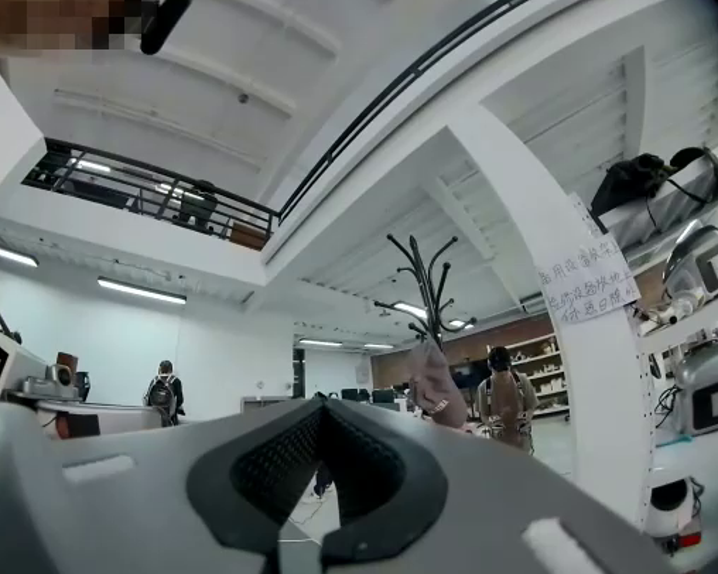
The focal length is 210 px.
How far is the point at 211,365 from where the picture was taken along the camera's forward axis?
8.255 feet

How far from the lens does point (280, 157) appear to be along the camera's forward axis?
3422 millimetres

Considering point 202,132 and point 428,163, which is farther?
point 202,132

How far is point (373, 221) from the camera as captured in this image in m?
1.934

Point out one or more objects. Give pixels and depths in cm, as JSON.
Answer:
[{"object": "hat", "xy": [438, 381], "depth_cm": 56.8}]

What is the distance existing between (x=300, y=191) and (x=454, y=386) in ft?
9.138

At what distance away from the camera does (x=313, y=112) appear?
277.8 cm

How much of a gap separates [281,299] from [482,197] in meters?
2.967

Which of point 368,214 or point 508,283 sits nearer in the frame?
point 368,214

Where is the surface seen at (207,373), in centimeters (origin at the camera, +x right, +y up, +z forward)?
(-214.2, -125.3, 243.3)

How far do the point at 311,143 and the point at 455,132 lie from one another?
3.022 m

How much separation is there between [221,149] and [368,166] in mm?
4132

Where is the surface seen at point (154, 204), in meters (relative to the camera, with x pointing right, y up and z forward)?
(-2.364, 1.031, 1.755)

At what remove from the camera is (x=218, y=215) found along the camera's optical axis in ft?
8.347

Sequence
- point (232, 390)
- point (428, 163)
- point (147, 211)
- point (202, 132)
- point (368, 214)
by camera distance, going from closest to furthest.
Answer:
point (428, 163) → point (368, 214) → point (147, 211) → point (232, 390) → point (202, 132)

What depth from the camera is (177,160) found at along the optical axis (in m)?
3.196

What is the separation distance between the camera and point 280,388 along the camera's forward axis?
3110mm

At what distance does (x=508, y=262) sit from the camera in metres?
2.730
